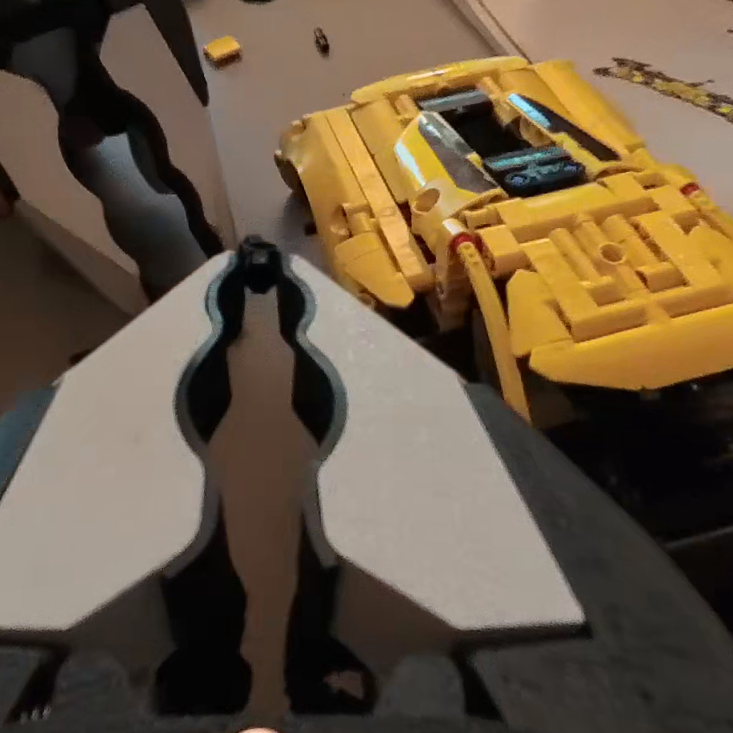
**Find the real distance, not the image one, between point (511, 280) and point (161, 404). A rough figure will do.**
10 centimetres.

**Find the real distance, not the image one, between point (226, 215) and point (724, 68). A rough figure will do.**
25 centimetres.

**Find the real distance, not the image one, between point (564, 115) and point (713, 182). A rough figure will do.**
7 centimetres.

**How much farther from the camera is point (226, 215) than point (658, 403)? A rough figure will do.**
4 centimetres.

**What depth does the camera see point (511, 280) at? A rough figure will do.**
17 centimetres.

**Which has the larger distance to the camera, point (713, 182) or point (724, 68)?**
Point (724, 68).

